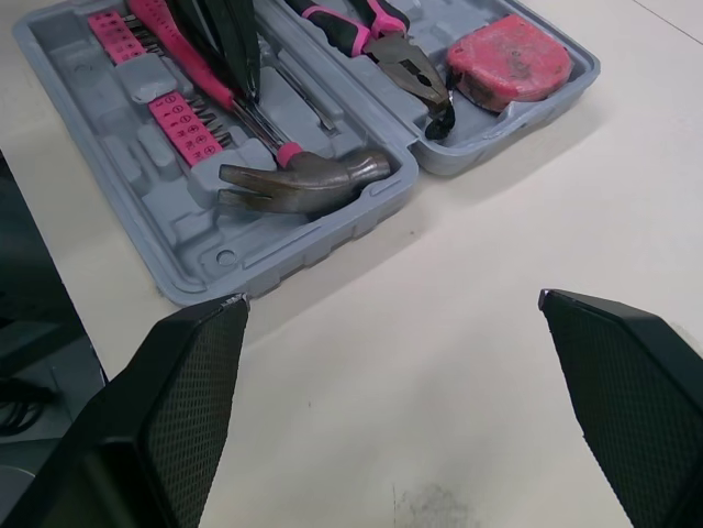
gripper opening for the tape measure: 0.06 m
the tape measure z-depth: 0.23 m
the pliers depth estimate: 0.24 m
